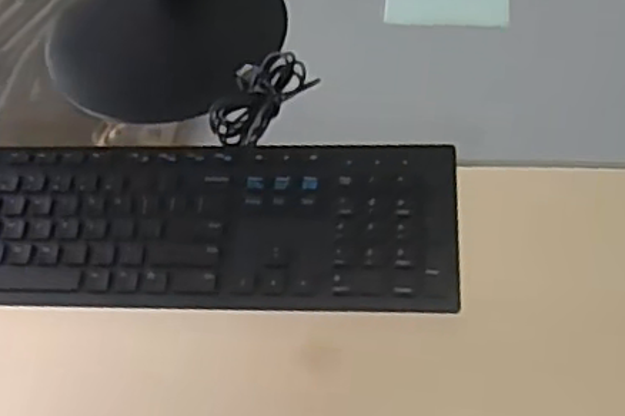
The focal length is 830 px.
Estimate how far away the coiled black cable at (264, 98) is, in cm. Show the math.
Edge pixels: (218, 141), (300, 60)
Actual span: about 8.5 cm
Span in pixels = sqrt((300 - 218)^2 + (141 - 60)^2) = 115 px
Distance from the camera = focal length * actual span / span in pixels = 830 * 8.5 / 115 = 61.3 cm
